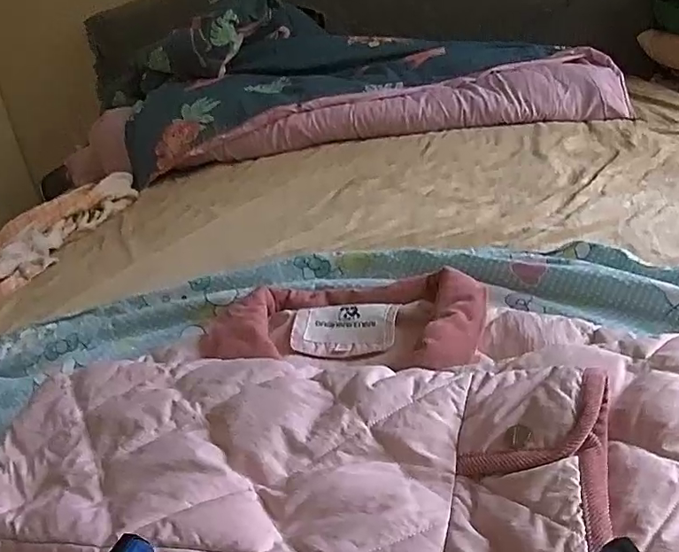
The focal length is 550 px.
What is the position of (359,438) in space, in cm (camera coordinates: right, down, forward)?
(1.1, 8.5, 27.9)

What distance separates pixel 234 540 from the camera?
0.228m

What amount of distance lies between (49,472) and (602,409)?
0.347 m

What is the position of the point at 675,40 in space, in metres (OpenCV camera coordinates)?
(1.008, -0.805, 1.358)

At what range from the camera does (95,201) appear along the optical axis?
46.06 inches

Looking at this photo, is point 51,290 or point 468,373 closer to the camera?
point 468,373

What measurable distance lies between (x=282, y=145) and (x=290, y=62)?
0.309m

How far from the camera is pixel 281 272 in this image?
60.2cm

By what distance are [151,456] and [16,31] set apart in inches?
109.61

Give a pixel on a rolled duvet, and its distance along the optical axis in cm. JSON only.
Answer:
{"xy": [380, 94], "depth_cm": 118.0}

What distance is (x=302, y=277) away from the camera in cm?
60.1

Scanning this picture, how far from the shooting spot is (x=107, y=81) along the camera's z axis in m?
2.015

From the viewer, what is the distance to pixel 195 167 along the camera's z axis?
1362mm

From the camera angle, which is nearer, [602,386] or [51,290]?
[602,386]

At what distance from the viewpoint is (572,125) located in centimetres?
103.5

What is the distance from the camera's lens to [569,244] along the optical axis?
53.4 centimetres

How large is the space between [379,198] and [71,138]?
2208 millimetres

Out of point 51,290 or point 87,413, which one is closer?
point 87,413
